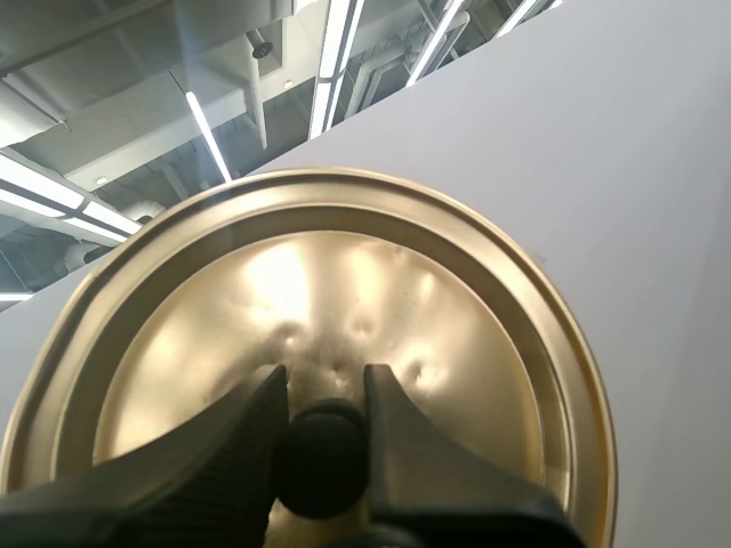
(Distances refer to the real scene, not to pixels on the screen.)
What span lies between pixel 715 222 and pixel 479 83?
179 millimetres

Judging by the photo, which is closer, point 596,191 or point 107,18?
point 596,191

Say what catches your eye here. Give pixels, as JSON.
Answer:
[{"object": "lid", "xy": [457, 344]}]

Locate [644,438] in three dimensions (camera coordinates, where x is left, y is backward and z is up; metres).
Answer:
(-0.166, -0.269, -0.105)

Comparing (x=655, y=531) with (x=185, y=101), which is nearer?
(x=655, y=531)

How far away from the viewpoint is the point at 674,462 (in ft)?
0.890

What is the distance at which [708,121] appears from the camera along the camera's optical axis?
11.05 inches

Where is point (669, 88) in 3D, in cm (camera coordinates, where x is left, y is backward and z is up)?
(-18.7, -27.6, 11.2)

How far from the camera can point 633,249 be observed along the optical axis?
26.8 cm

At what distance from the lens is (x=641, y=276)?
0.887ft

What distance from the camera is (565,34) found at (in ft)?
0.858

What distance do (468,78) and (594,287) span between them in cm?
14.1

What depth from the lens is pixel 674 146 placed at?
0.275 m

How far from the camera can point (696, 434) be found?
27.5 centimetres

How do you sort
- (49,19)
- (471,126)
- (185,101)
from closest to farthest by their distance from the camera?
(471,126) < (49,19) < (185,101)

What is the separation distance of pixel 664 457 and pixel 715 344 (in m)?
0.080

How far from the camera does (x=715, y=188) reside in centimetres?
28.1

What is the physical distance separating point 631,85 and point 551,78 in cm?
5.6
